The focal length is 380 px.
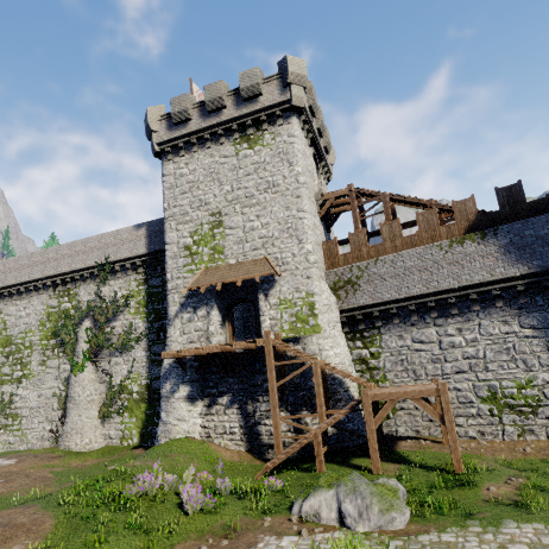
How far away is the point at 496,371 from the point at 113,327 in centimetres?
2477

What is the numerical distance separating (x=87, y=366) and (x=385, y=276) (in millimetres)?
22317

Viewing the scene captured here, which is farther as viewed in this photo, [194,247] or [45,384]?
[45,384]

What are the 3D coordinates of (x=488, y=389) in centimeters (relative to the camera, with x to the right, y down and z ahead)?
(1032, 555, 1821)

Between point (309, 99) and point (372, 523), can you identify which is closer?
point (372, 523)

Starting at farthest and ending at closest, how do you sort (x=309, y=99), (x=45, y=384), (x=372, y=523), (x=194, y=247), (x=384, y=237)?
1. (x=45, y=384)
2. (x=309, y=99)
3. (x=194, y=247)
4. (x=384, y=237)
5. (x=372, y=523)

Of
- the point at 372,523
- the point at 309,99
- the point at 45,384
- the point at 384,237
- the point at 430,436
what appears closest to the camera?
the point at 372,523

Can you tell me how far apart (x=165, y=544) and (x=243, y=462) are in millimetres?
8650

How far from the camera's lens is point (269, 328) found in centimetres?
2135

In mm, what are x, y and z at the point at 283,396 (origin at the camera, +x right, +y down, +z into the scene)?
(461, 6552, 20089)

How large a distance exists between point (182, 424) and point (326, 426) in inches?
376

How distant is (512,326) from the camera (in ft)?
59.5

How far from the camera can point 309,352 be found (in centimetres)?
2037

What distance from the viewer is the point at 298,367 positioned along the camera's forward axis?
2041cm

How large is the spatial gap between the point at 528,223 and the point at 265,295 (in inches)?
531

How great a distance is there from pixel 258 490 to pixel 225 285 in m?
12.2

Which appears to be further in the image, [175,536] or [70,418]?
[70,418]

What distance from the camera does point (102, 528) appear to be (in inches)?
390

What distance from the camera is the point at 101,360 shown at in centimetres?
2840

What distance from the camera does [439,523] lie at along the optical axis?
401 inches

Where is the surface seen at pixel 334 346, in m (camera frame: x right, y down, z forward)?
(3.22, 3.91, 20.40)

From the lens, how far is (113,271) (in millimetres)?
29866

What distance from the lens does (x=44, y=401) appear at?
29329mm
